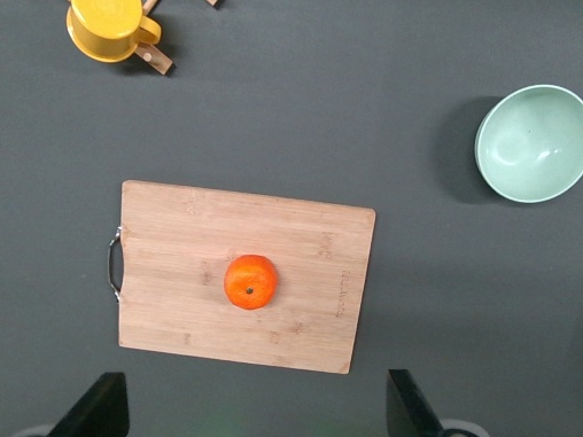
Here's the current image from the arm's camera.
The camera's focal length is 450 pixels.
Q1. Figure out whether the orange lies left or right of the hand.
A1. Left.

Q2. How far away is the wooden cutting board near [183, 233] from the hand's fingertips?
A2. 44.7 centimetres.

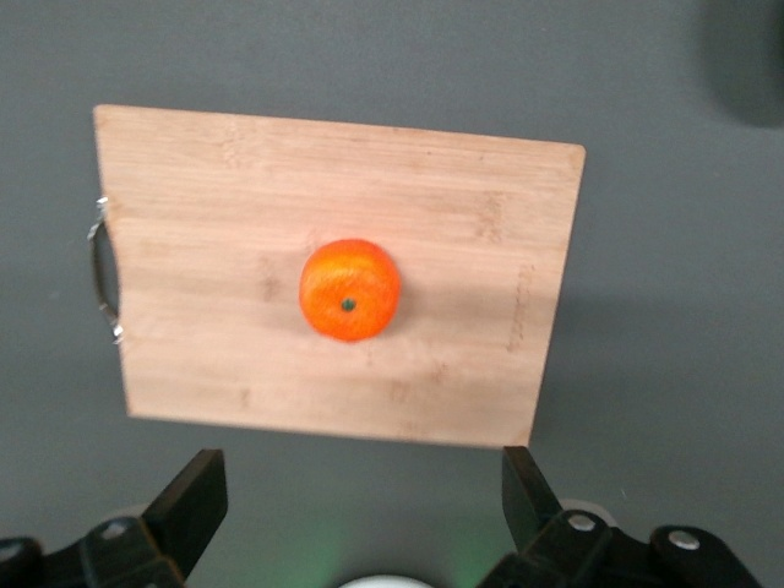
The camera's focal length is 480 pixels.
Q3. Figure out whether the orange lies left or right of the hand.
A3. Left.

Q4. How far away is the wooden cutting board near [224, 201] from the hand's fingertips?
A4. 24.0 centimetres.

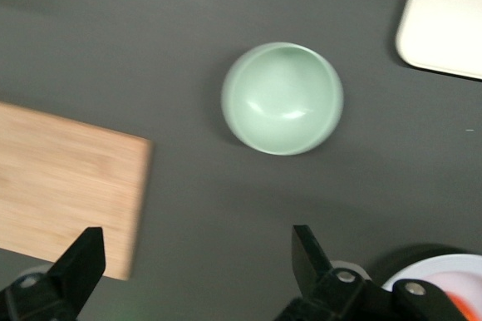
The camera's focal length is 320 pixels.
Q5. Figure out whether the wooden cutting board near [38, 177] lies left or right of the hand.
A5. Left.

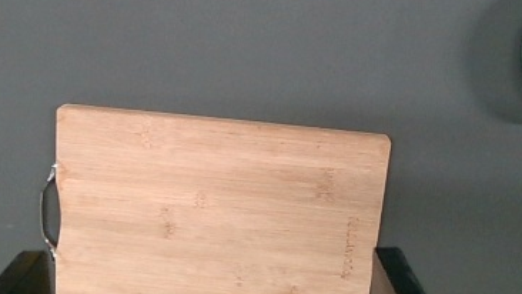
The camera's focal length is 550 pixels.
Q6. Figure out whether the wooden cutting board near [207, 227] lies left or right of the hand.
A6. Left.

